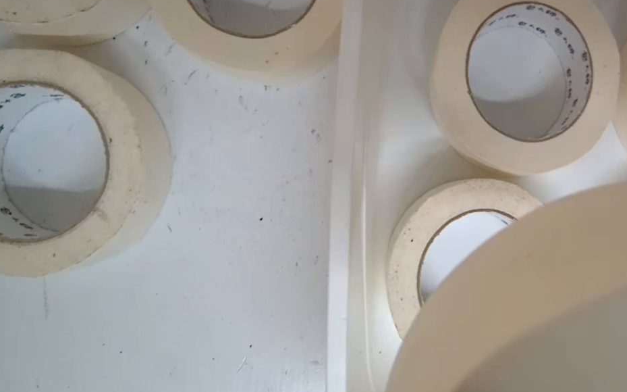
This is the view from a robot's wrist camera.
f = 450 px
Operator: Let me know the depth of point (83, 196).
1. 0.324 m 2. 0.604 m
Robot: 1.
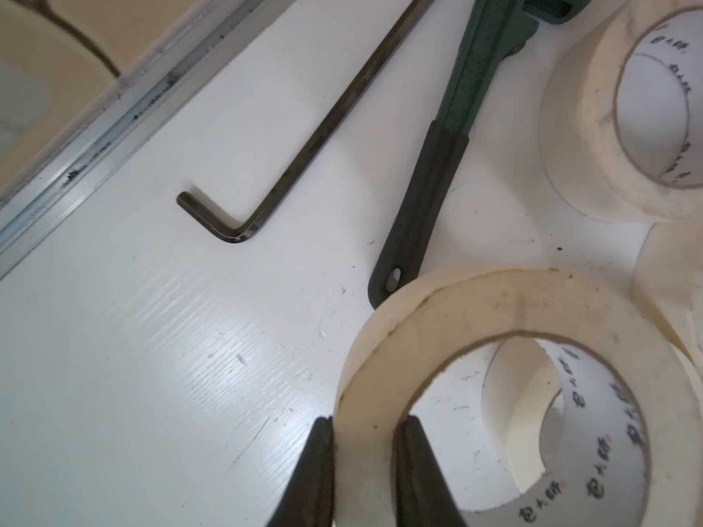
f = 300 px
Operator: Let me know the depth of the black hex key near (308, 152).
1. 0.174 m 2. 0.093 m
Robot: 1.
